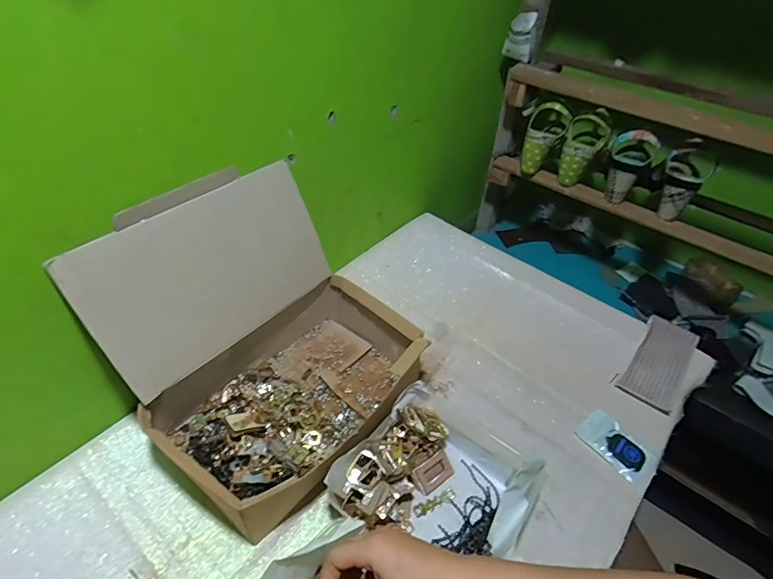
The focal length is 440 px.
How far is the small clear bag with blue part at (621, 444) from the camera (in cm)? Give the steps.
Endpoints: (589, 415), (654, 471)
Actual span ≈ 12.4 cm
Apparent span = √((654 - 589)² + (471 - 415)²) = 86 px
Distance = focal length · actual span / apparent span = 440 · 12.4 / 86 = 63.4 cm
